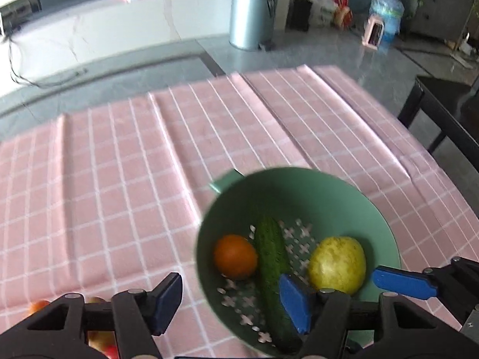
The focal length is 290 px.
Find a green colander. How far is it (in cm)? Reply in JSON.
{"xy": [310, 184], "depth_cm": 30.7}
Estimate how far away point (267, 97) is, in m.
0.50
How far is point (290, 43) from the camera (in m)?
1.54
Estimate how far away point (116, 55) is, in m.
1.36
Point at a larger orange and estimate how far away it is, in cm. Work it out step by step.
Position in the image: (235, 256)
Endpoints: (216, 269), (253, 247)
Span in pixels = √((253 − 216)² + (269 − 247)²) = 43 px
Physical span ≈ 4.2 cm
Distance from the camera = focal length × physical span / span in pixels = 290 × 4.2 / 43 = 28.3 cm
